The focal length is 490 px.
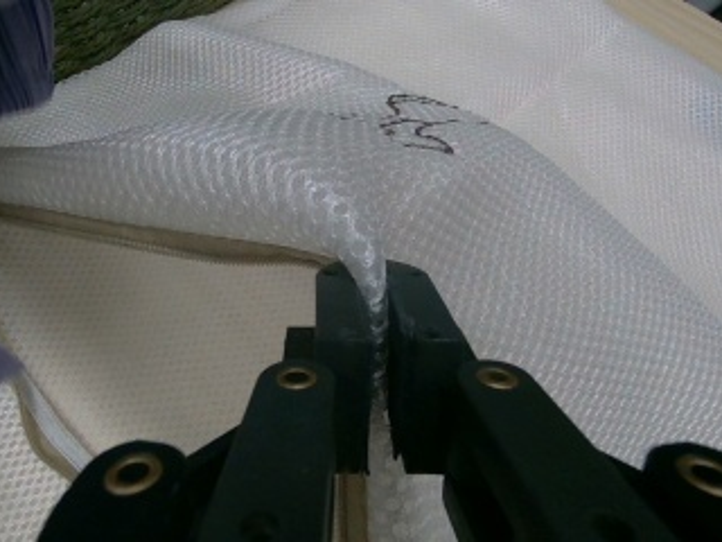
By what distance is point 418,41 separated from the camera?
1.039ft

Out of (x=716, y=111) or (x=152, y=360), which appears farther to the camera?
(x=716, y=111)

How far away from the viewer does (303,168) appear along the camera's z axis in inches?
4.20

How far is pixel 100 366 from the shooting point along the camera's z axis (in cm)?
21.3

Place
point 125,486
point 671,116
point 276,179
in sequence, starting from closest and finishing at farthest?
point 125,486 < point 276,179 < point 671,116

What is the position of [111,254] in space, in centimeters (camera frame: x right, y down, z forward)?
(-12.0, -0.8, 22.7)

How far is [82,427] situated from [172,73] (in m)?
0.18

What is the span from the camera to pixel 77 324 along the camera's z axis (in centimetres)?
21.6

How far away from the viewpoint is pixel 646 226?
27.8cm

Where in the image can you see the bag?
(569, 226)

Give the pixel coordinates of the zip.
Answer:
(73, 226)

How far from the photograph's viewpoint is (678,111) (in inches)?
12.21

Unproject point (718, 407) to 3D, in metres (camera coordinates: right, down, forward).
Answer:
(0.134, 0.052, 0.195)

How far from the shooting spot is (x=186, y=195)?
0.11 metres

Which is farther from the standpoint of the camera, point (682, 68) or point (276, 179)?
point (682, 68)

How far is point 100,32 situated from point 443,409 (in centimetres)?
28.1

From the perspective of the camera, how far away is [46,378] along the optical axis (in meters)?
0.21

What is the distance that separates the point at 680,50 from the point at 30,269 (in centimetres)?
40.7
